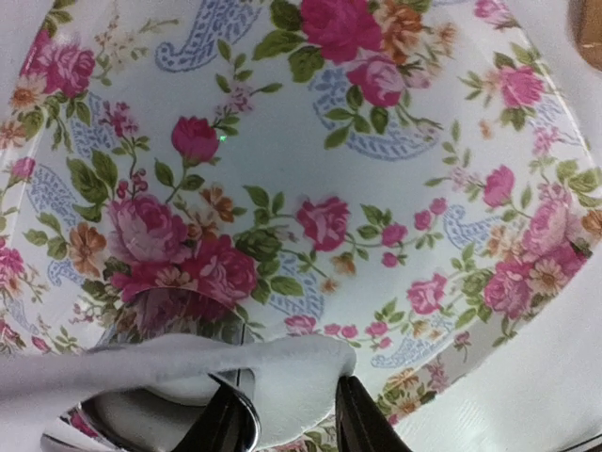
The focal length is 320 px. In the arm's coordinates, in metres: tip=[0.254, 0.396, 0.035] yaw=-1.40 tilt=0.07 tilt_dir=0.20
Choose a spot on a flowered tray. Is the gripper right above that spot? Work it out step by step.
Flowered tray: at (369, 174)
Spot straight below the gripper: (301, 388)
Error right in the image ≈ 0.022 m
Error up in the image ≈ 0.060 m
Image right, in the arm's axes = (cos(yaw), sin(yaw)) = (cos(-1.40), sin(-1.40)) = (0.170, -0.985)
Image up, in the arm's axes = (-sin(yaw), cos(yaw)) = (0.985, 0.170)
Move = error right × image right + error up × image up = 0.022 × (0.170, -0.985) + 0.060 × (0.985, 0.170) = (0.063, -0.011) m
Target = tip + move = (0.254, 0.396) + (0.063, -0.011) = (0.317, 0.385) m
Length of the move = √(0.063² + (-0.011)²) = 0.064 m
Lined up (within 0.02 m)? 0.064 ≥ 0.02, so no
